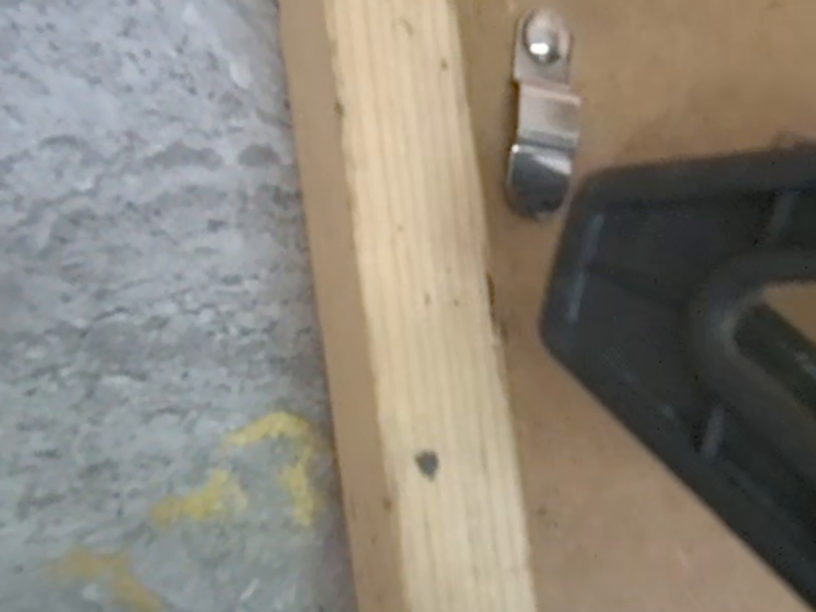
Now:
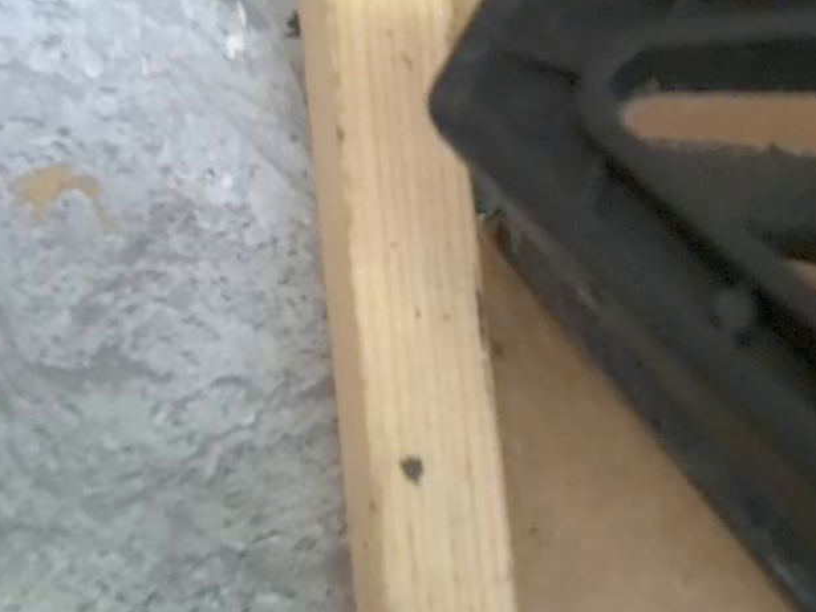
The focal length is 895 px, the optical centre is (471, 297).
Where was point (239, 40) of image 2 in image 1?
out of view
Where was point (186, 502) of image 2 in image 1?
[15, 273]
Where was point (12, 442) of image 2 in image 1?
out of view
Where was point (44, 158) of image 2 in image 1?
out of view
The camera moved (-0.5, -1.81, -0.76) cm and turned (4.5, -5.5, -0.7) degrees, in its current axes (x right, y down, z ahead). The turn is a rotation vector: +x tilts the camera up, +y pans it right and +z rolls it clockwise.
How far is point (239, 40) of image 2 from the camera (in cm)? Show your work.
In image 1: out of view, so can't triangulate
Depth by eye ≈ 11.3 cm
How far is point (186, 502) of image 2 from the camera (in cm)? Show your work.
In image 1: (15, 273)
Lens distortion: small, but non-square pixels can throw off triangulation
Depth by eye ≈ 10.6 cm
